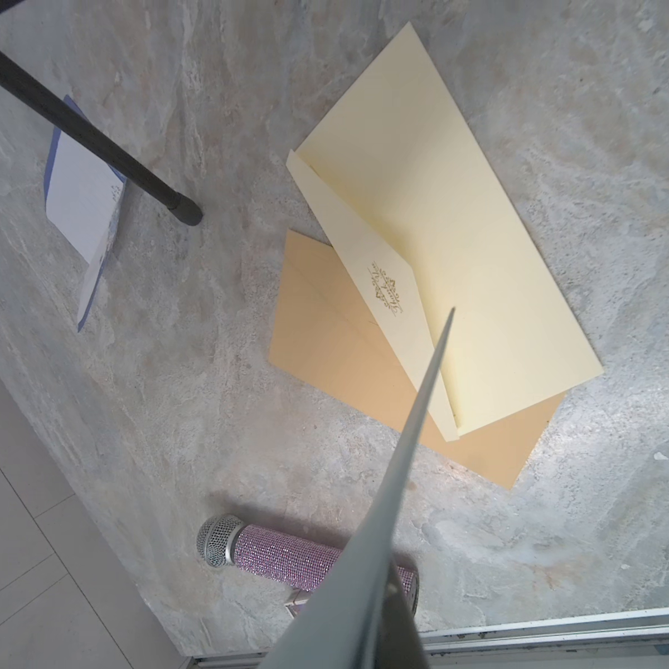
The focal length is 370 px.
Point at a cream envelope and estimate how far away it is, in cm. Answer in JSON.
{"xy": [399, 184], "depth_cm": 24.3}
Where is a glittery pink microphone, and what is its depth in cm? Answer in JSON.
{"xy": [276, 556], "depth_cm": 36.5}
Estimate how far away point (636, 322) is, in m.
0.212
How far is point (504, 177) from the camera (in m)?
0.217
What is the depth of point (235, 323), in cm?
34.4
